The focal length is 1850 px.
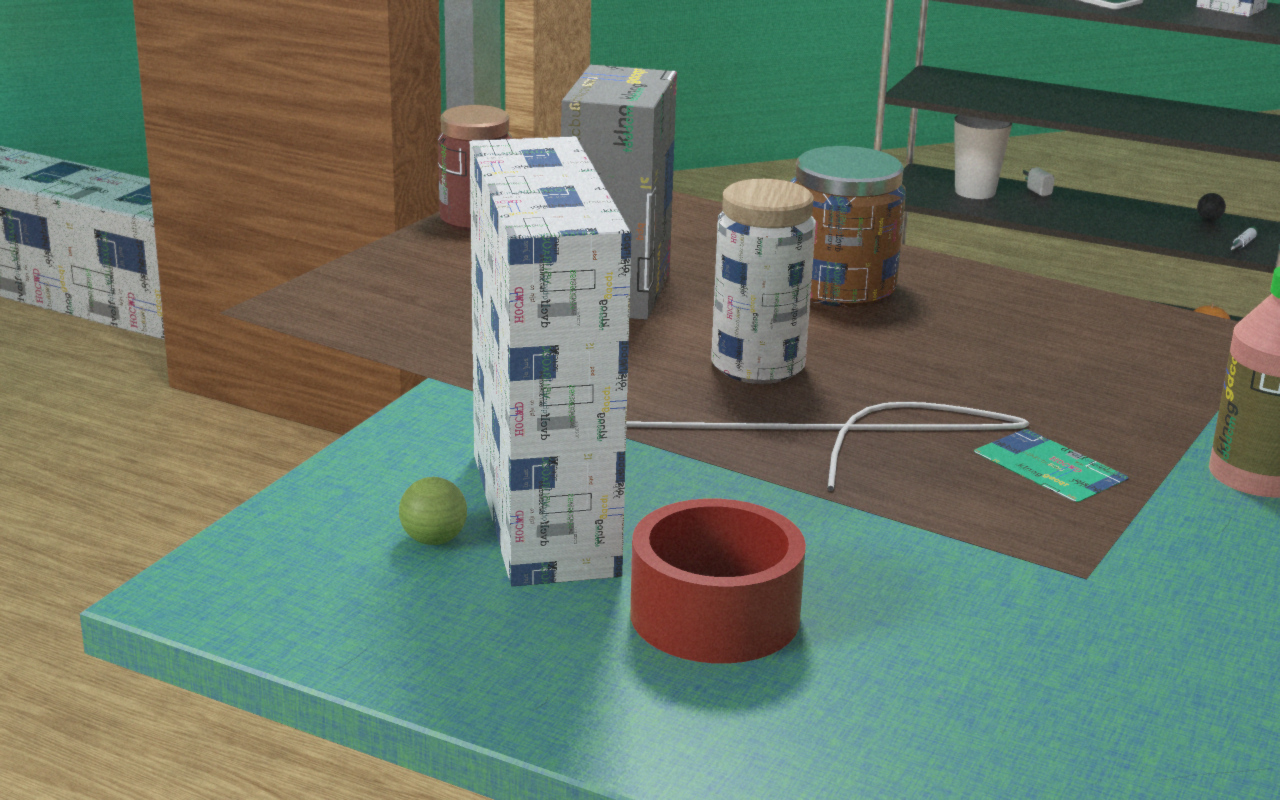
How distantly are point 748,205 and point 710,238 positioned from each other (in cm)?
30.9

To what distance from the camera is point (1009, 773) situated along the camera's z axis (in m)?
0.904

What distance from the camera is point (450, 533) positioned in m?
1.071

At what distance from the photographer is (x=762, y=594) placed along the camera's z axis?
970mm

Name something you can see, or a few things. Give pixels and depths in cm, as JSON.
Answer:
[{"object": "box", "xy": [549, 357], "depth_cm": 98.8}, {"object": "card", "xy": [1051, 465], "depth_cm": 119.4}]

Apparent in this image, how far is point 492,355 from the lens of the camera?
1057 mm

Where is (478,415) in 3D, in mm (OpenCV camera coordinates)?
(-100, 10, 1148)

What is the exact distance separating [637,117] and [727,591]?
1.548ft

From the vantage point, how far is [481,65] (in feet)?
12.079

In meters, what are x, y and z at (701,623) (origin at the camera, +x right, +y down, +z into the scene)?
(0.032, 0.118, 0.973)

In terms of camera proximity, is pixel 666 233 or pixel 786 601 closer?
pixel 786 601

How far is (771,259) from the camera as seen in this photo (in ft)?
4.095

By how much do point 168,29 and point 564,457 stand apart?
2.064 m

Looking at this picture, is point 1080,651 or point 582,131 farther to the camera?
point 582,131

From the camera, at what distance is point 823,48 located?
4.274m

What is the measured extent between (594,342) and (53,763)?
4.901ft

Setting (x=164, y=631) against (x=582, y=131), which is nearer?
(x=164, y=631)

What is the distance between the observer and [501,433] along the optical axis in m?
1.041
